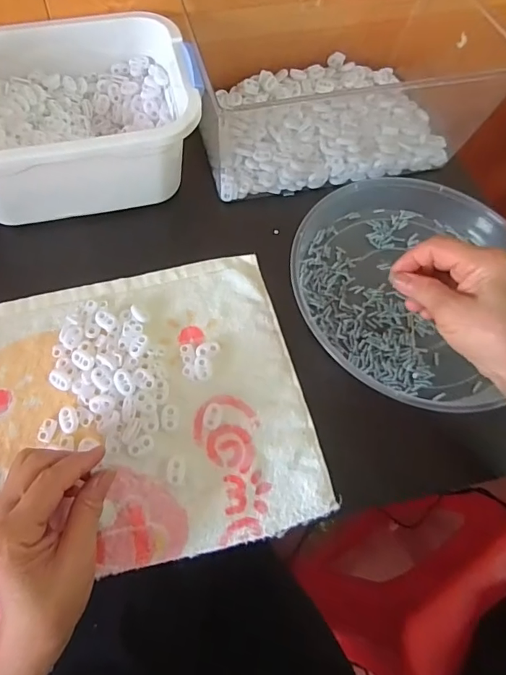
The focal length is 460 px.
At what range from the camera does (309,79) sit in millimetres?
549

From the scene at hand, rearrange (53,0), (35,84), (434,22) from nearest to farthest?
1. (53,0)
2. (35,84)
3. (434,22)

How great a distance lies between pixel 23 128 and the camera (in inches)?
16.21

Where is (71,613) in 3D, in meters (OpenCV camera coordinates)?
(-0.115, 0.169, 0.308)

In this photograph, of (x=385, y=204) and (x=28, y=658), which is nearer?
(x=28, y=658)

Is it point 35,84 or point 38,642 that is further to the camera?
point 35,84

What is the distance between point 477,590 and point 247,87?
0.667 metres

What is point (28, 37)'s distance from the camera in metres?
0.420

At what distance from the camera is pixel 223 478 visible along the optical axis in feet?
1.276

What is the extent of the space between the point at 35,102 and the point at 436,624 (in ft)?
2.474

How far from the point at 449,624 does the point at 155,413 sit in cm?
46.9

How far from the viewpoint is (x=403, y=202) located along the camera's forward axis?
504 mm

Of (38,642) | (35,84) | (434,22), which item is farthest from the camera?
(434,22)

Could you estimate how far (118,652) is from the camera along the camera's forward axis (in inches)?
18.19

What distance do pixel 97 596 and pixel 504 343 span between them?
41.6 cm

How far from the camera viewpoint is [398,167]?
0.522 metres

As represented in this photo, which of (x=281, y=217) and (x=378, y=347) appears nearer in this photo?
(x=378, y=347)

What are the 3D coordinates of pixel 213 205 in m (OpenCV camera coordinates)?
(-0.044, -0.149, 0.499)

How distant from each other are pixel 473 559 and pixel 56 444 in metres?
0.573

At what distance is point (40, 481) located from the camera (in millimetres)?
309

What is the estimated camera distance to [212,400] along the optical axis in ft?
1.339

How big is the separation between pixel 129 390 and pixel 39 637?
16.6 centimetres

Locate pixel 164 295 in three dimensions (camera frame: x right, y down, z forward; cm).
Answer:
(-8.7, -4.2, 44.4)
